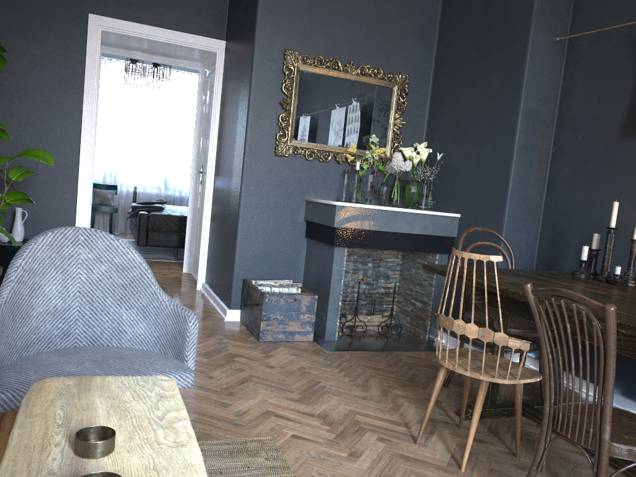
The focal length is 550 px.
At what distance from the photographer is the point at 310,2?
13.3 ft

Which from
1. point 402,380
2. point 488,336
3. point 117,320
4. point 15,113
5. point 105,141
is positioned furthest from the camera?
point 105,141

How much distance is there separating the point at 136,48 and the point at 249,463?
4603 mm

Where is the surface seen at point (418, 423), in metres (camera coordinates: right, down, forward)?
(0.47, 0.82, 2.57)

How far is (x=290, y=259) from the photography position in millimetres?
4260

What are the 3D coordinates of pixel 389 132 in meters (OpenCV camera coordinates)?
(0.57, -0.91, 4.39)

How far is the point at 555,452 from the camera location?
2413 mm

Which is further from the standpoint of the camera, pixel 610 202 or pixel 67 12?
pixel 67 12

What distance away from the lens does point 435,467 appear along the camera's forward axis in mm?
2152

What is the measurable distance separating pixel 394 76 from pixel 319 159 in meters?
0.90

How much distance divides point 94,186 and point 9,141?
4.51 meters

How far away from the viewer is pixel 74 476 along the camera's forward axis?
2.77 ft

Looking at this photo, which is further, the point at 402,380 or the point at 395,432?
the point at 402,380

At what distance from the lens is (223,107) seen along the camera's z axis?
4.83m

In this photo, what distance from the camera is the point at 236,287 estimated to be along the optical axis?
13.6 feet

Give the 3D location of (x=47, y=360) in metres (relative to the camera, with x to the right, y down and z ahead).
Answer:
(-0.84, 0.35, 1.70)

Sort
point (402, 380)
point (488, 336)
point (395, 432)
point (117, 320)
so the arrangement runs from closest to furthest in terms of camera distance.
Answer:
1. point (117, 320)
2. point (488, 336)
3. point (395, 432)
4. point (402, 380)

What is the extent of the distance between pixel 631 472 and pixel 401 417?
0.96 metres

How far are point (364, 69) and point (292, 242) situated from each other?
4.73 ft

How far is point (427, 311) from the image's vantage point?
4157 millimetres

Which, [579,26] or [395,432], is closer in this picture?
[395,432]

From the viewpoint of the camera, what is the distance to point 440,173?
4311mm

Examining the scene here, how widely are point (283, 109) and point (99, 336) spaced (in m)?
2.59
